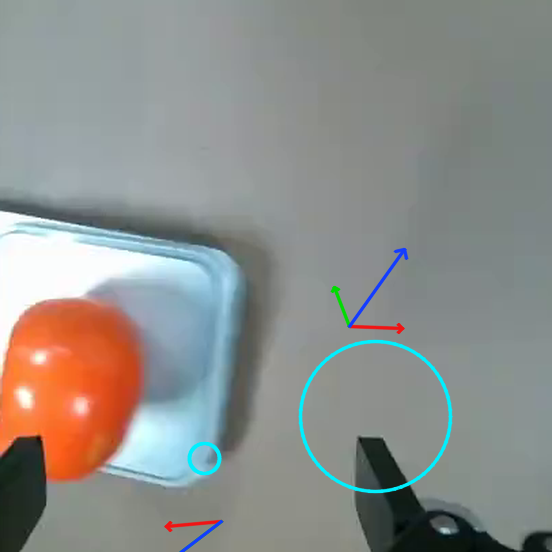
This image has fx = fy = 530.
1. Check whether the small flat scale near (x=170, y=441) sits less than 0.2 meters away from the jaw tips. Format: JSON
{"answer": true}
